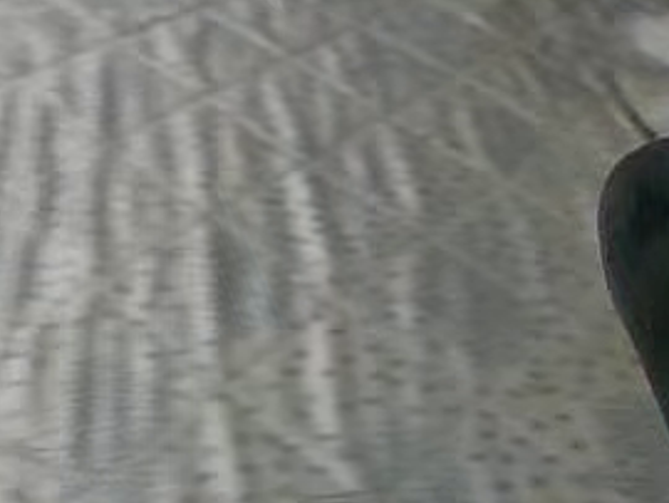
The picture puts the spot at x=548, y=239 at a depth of 670 mm.
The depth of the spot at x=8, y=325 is 520 mm.
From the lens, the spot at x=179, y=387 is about 516 mm away.
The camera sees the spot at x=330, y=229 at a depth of 627 mm.
